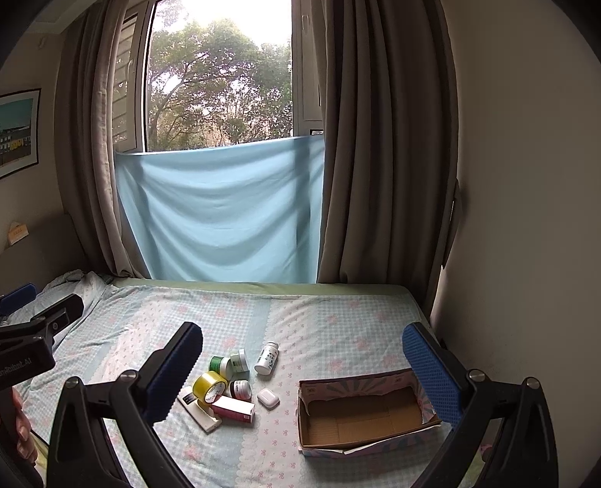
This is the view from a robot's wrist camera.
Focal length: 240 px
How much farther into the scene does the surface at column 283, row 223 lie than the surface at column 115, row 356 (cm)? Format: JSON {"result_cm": 58.4}
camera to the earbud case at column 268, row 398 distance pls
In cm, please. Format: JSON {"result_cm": 52.9}
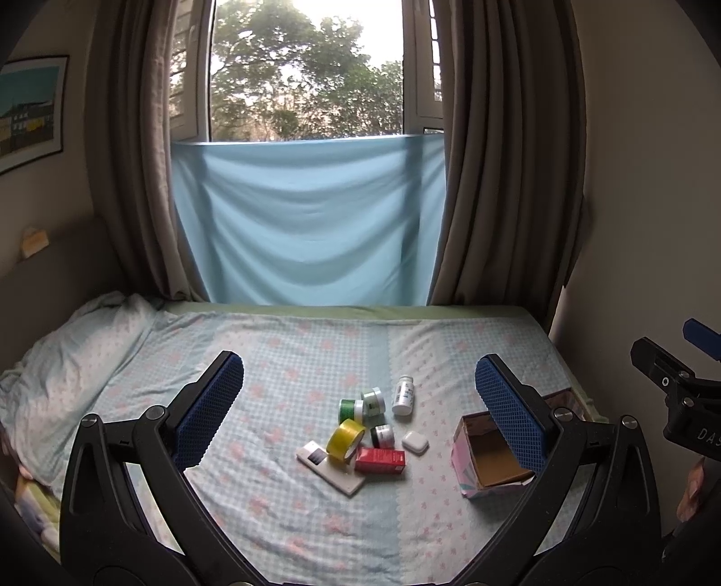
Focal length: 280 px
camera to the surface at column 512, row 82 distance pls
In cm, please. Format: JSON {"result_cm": 66.6}
